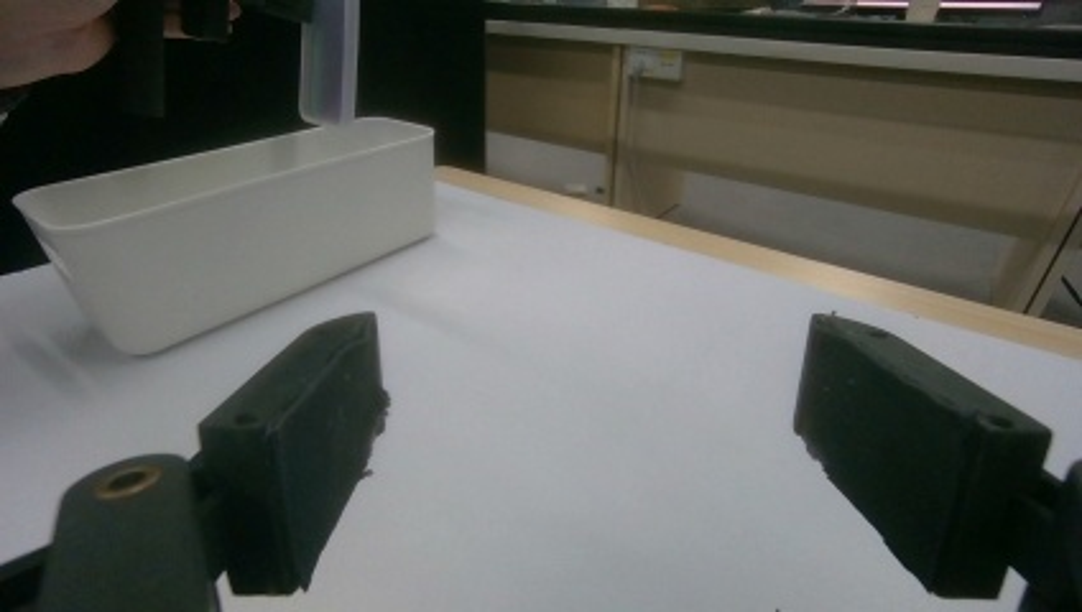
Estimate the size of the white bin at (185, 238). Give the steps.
Physical span ≈ 25.8 cm
Opposite edges: (65, 276), (432, 198)
Span in the image = √((432 − 65)² + (276 − 198)²) = 375 px
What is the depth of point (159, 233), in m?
0.329
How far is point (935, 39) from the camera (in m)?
1.207
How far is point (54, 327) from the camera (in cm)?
38.3
